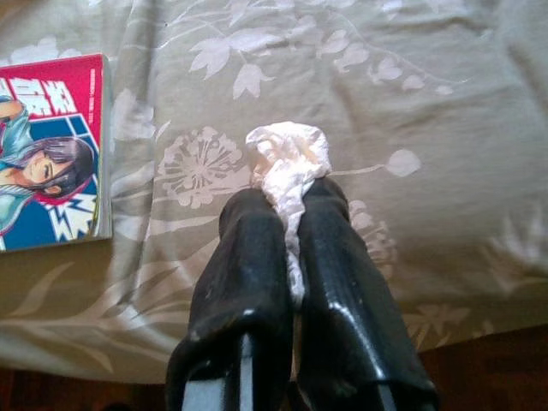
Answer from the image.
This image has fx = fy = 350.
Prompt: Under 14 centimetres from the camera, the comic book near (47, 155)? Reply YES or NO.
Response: NO

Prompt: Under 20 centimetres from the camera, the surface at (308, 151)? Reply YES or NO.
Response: YES

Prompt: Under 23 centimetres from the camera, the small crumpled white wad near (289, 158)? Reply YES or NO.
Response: YES

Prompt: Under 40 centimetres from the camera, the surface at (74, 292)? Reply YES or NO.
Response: YES

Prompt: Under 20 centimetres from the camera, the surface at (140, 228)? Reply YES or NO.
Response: NO

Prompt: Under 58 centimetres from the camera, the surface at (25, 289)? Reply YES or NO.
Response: YES

